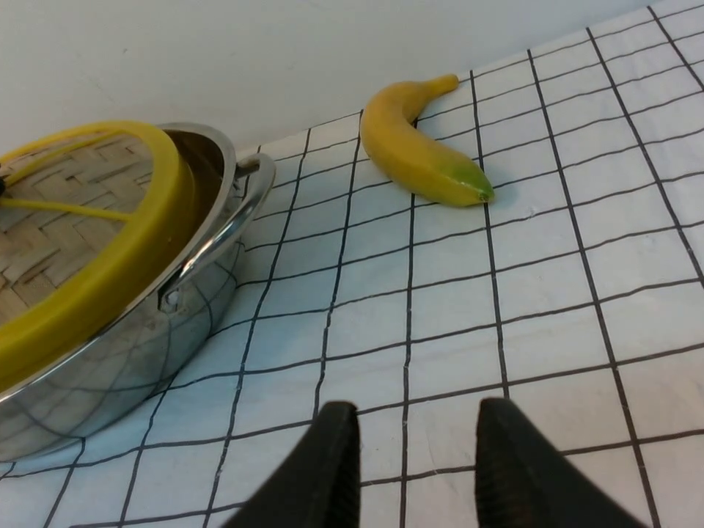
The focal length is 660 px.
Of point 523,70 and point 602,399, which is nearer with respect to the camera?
point 602,399

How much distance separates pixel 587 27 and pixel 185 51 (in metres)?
0.325

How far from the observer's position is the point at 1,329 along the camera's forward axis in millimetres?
324

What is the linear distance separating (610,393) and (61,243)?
0.963 feet

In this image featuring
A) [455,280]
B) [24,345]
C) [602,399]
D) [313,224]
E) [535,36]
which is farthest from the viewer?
[535,36]

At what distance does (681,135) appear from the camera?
382 millimetres

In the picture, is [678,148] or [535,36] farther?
[535,36]

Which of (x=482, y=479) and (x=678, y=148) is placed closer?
(x=482, y=479)

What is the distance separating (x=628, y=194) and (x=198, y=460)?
27.0 cm

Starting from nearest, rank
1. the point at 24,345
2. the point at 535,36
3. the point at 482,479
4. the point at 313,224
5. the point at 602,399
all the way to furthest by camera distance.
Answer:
1. the point at 482,479
2. the point at 602,399
3. the point at 24,345
4. the point at 313,224
5. the point at 535,36

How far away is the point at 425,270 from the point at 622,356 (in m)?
0.129

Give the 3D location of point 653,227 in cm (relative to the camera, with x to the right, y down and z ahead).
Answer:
(15.6, -1.9, 33.7)

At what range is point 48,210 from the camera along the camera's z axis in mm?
395

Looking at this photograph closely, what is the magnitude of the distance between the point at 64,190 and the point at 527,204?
275 mm

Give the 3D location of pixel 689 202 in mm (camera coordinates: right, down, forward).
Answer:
(176, -32, 339)

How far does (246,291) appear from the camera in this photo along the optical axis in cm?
43.8

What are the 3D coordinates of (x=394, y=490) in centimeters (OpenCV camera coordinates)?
(1.8, 9.7, 28.3)

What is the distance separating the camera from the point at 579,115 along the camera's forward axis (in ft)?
1.442

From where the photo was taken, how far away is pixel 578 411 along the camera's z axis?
276mm

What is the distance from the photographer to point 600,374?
284mm

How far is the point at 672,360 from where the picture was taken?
275mm

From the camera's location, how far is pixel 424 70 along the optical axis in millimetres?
558

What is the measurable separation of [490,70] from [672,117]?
0.577 feet
